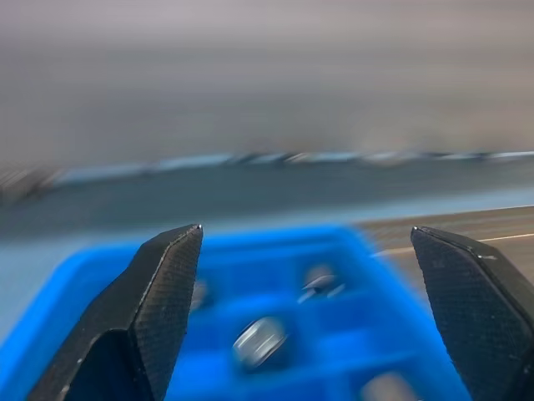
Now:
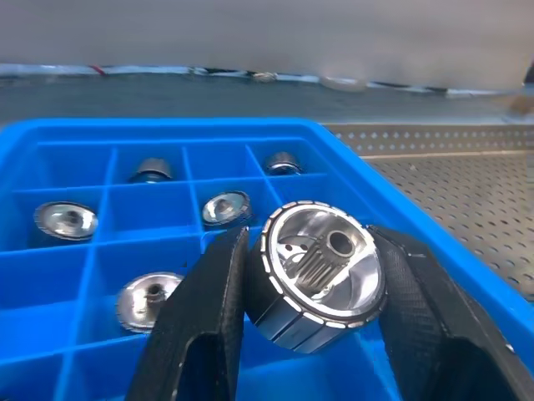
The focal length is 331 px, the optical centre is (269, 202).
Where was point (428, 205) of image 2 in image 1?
hidden
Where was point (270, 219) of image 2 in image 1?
moved
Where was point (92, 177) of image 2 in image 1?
hidden
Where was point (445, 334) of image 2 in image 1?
on the gripper
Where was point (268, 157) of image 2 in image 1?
[304, 270]
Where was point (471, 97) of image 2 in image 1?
[522, 159]
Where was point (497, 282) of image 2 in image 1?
out of view
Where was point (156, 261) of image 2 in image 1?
out of view
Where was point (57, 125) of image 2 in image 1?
[110, 256]
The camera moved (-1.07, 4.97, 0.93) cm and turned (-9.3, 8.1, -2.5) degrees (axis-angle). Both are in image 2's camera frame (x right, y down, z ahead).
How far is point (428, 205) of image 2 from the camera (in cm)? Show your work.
In image 1: hidden, so can't triangulate
Depth ≈ 30.5 cm
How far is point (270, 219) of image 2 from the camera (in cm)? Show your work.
In image 1: it moved, so can't triangulate
Depth ≈ 9.0 cm
